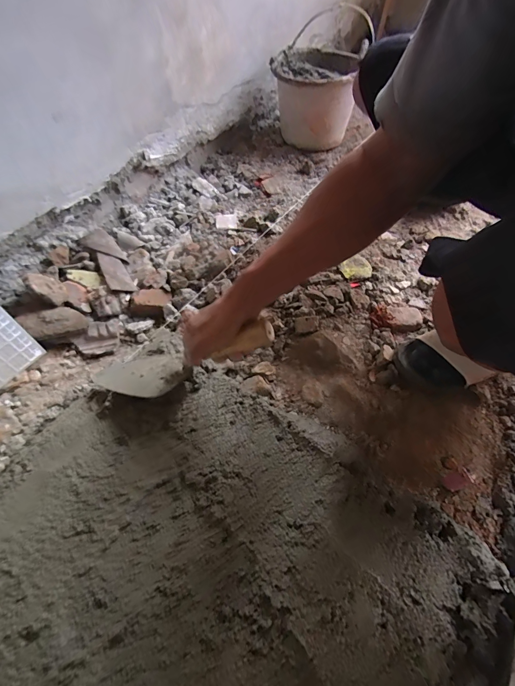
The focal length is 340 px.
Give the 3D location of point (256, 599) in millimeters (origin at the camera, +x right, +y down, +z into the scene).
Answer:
(-1, 286, 382)

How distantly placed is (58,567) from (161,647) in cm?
15.1

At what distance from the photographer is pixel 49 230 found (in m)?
0.706

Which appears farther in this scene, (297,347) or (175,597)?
(297,347)

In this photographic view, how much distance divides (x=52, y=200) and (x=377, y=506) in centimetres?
79.1

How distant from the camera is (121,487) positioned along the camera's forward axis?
453 millimetres

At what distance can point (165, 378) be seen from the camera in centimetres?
49.3

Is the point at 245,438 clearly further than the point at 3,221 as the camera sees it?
No

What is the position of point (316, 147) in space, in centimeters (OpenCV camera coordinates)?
(18.0, -59.5, 101.0)

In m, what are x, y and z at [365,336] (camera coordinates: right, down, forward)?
(0.196, -0.012, 0.606)

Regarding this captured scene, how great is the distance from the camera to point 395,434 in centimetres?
51.1

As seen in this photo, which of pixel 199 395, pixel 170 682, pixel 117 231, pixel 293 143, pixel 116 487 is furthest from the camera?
pixel 293 143

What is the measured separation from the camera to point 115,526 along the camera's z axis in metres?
0.426

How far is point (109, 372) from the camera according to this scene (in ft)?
1.771

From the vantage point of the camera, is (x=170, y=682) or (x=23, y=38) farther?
(x=23, y=38)

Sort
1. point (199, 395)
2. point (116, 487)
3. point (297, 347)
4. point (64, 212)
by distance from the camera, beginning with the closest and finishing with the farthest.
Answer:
point (116, 487), point (199, 395), point (297, 347), point (64, 212)

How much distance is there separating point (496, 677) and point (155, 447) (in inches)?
17.76

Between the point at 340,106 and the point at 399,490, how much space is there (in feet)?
3.090

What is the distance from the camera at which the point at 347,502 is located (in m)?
0.438

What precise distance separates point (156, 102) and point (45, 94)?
0.248 meters

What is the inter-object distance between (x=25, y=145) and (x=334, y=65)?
865 millimetres

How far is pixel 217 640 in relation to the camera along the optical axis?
366mm

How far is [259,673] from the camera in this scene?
1.144 ft
